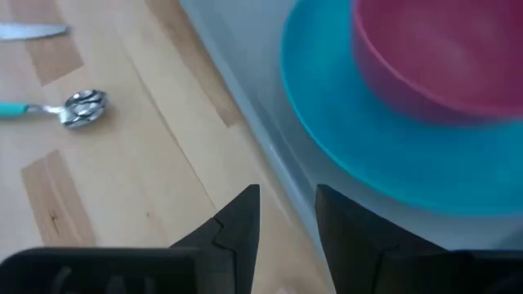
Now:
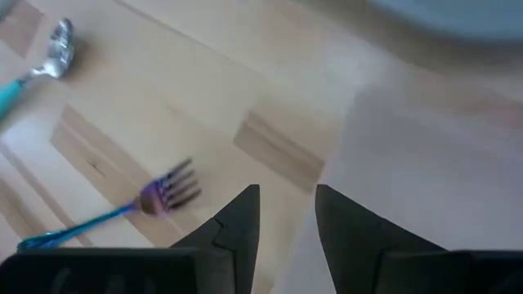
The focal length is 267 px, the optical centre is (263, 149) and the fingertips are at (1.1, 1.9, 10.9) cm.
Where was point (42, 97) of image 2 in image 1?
[39, 129]
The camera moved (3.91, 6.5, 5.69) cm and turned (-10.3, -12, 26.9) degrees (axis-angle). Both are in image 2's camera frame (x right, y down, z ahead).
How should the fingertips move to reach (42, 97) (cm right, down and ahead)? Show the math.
Same point in image 1: (39, 129)
Lens distortion: small
Without the rotation = (39, 129) rotated by (10.3, 12, -26.9) degrees = (123, 166)
Parallax in x = 123 - 42 = 81 px
Pixels from centre = 123 - 263 = -140 px
Depth = (focal length * move right - pixels from centre * move ahead) / parallax = (267 * 3.91 - (-140) * 5.69) / 81 = (1043.97 - (-796.6)) / 81 = 1840.57 / 81 = 22.7 cm
Right of the camera ~ -19.0 cm
Down from the camera ~ -4.5 cm
Offset = (right, down, depth) - fingertips = (-19.0, -4.5, 22.7) - (1.1, 1.9, 10.9) = (-20.1, -6.4, 11.8) cm
Would closing now pinch that exact spot? no
